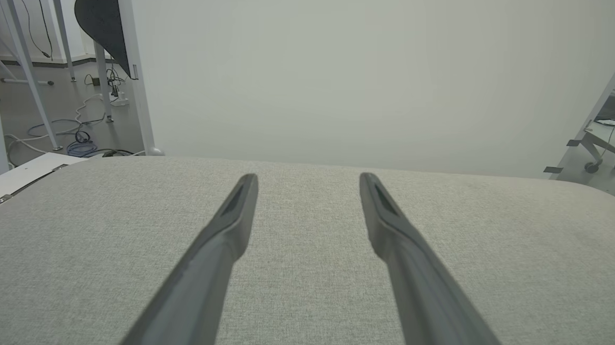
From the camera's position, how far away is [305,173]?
0.420 metres

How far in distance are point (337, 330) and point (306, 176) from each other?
23.6 cm

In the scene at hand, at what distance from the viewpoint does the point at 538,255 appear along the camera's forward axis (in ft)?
1.009

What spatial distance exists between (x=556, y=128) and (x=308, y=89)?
27.56 inches

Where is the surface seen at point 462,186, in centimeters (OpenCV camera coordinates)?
(26.4, 2.4, 44.5)

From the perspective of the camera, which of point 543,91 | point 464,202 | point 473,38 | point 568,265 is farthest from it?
point 543,91

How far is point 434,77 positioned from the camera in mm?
615

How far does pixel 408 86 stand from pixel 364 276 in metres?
0.520

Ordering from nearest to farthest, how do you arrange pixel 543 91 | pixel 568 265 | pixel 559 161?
pixel 568 265, pixel 543 91, pixel 559 161

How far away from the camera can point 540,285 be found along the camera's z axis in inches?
10.57

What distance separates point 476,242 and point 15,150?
5.348ft

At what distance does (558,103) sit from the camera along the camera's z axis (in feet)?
2.193

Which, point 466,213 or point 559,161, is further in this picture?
point 559,161

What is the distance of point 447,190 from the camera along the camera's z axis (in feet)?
1.388

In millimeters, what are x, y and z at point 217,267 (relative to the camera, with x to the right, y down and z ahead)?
(-24, 26, 69)

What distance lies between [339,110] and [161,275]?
53.1 cm

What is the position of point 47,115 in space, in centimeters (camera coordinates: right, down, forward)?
(-111.0, -24.1, 100.5)

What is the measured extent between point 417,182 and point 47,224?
1.666 ft

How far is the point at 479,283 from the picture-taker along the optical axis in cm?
26.2

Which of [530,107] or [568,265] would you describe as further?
[530,107]

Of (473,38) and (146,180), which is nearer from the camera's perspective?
(146,180)

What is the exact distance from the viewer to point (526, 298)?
0.253 metres

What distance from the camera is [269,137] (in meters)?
0.674
